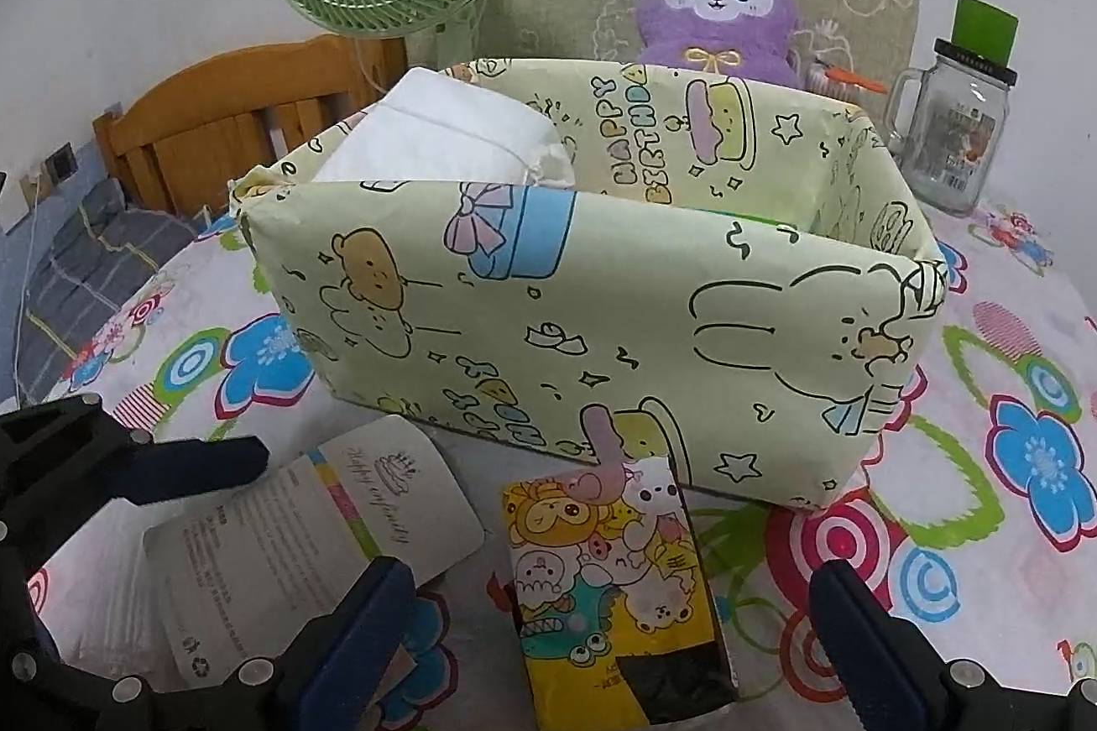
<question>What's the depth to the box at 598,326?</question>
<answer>Close to 12 cm.</answer>
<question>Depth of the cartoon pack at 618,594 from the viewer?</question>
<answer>12 cm from the camera.</answer>
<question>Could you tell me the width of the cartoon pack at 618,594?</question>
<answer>Around 5 cm across.</answer>
